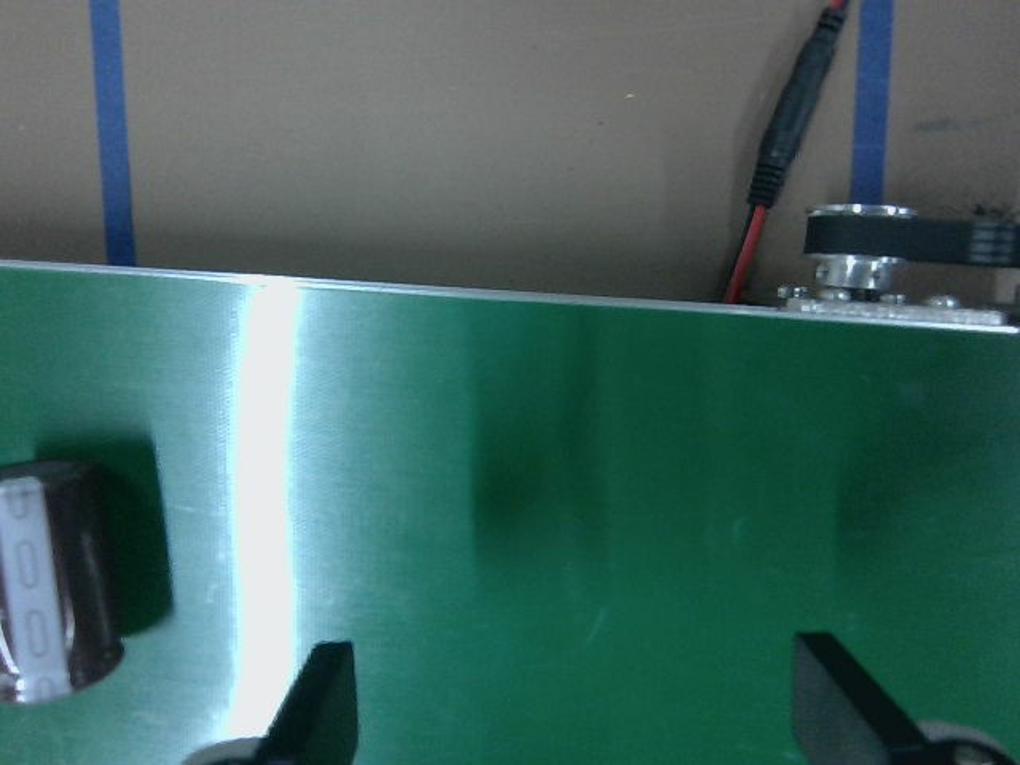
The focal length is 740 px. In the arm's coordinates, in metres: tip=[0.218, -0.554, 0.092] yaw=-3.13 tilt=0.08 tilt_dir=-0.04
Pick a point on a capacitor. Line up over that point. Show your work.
Capacitor: pixel (61, 646)
Going straight down, the gripper lands at: (570, 615)
Offset right in the picture: about -0.122 m
Offset up in the picture: about -0.005 m
Picture right, in the arm's axes = (cos(yaw), sin(yaw)) = (cos(-3.13), sin(-3.13)) = (-1.000, -0.012)
Picture up, in the arm's axes = (-sin(yaw), cos(yaw)) = (0.012, -1.000)
Move = offset right * picture right + offset up * picture up = -0.122 * (-1.000, -0.012) + (-0.005) * (0.012, -1.000) = (0.122, 0.006) m
New position = tip + move = (0.218, -0.554) + (0.122, 0.006) = (0.340, -0.548) m
Distance to move = sqrt(0.122^2 + 0.006^2) = 0.122 m
Lined up before the move (within 0.02 m)? 0.122 >= 0.02, so no
